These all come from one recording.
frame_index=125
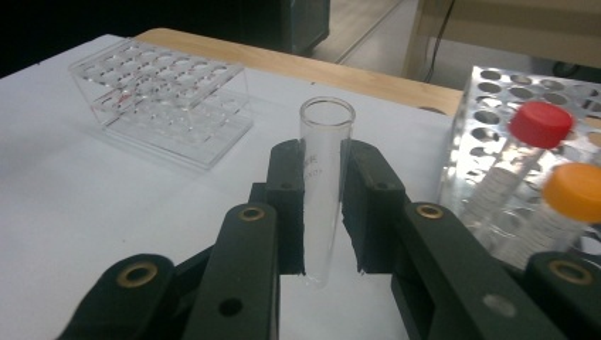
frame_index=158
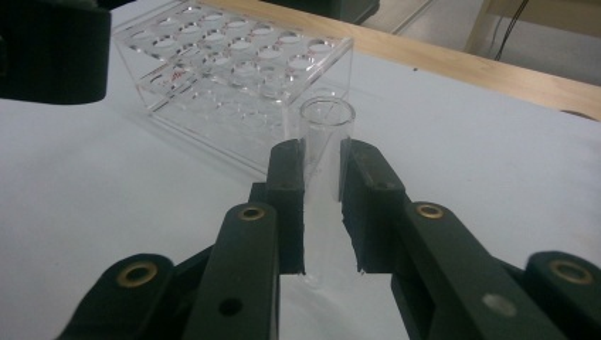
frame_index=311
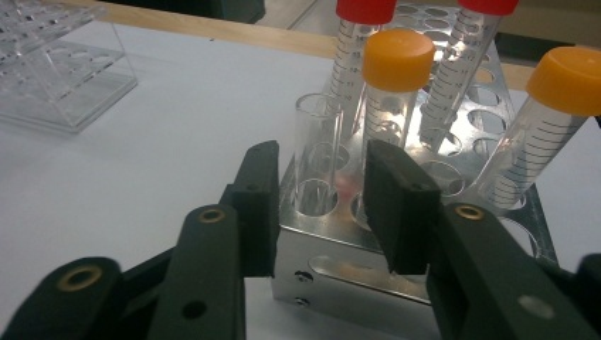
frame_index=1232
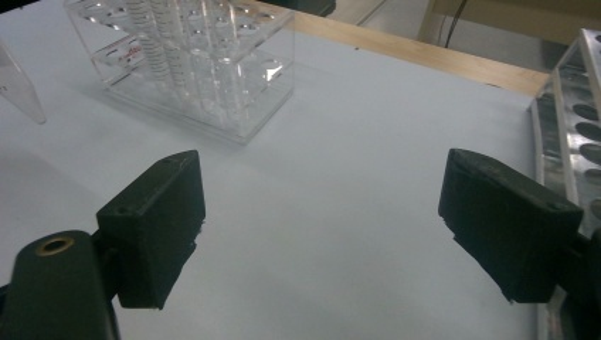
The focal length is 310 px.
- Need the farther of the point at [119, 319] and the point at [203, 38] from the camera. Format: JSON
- {"value": "point at [203, 38]"}
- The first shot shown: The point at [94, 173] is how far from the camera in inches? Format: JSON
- {"value_in": 11.7}
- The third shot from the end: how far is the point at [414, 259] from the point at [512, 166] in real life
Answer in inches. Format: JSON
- {"value_in": 8.1}
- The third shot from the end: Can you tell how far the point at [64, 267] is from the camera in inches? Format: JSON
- {"value_in": 7.0}
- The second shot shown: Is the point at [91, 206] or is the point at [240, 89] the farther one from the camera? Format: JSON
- {"value": "point at [91, 206]"}
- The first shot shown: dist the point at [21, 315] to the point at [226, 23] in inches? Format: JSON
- {"value_in": 55.2}
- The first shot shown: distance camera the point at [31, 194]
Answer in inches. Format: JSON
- {"value_in": 10.9}
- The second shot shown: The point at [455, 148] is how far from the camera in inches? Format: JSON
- {"value_in": 9.3}
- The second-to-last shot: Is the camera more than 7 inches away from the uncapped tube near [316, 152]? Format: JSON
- {"value": false}
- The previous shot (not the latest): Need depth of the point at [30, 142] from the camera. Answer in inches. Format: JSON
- {"value_in": 9.7}
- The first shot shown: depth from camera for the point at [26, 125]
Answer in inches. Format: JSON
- {"value_in": 13.9}
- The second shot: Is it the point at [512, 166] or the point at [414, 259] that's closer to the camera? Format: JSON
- {"value": "point at [414, 259]"}
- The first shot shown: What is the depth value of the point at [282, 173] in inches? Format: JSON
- {"value_in": 3.4}
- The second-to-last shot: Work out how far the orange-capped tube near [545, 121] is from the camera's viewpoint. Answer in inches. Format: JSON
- {"value_in": 3.6}
